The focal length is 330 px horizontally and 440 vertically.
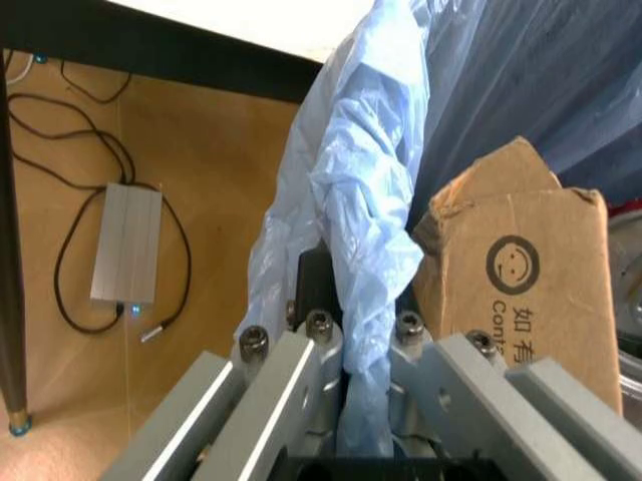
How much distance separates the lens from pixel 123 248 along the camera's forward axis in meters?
0.81

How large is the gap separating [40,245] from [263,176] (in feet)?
2.06

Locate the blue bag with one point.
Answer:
(365, 230)

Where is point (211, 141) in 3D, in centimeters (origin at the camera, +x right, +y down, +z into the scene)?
(-36.4, -26.0, 110.0)

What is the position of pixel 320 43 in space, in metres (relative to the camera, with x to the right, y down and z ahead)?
(0.001, -0.104, 0.225)

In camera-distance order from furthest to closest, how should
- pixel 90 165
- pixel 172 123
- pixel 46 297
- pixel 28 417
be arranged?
pixel 172 123 > pixel 90 165 > pixel 46 297 > pixel 28 417

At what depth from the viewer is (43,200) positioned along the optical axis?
797mm

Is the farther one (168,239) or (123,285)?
(168,239)

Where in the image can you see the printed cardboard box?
(522, 265)

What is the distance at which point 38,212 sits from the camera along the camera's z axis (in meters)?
0.78

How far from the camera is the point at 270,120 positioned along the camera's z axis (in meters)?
1.27

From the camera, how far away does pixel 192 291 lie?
89.0cm

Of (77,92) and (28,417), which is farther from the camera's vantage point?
(77,92)

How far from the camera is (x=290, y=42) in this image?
211mm

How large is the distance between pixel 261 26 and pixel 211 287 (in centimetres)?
78.8

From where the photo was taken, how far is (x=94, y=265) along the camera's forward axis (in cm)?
79.7

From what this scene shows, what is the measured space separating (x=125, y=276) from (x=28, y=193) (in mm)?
282

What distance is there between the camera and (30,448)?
0.63 metres

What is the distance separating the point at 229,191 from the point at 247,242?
145mm
